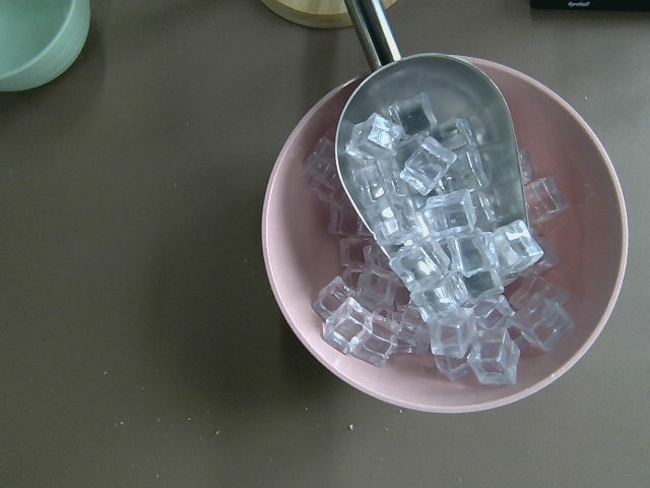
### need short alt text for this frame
Pink bowl of clear cubes with a metal scoop

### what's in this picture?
A metal scoop rests in a pink bowl of clear ice-like cubes on a dark tabletop, with part of a green container at the top left.

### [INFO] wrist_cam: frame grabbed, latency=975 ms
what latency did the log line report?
975 ms

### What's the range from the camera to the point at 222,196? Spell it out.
Thirty-seven centimetres.

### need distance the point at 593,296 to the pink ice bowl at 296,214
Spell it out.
Eighteen centimetres.

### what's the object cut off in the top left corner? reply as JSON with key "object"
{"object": "light green round container"}

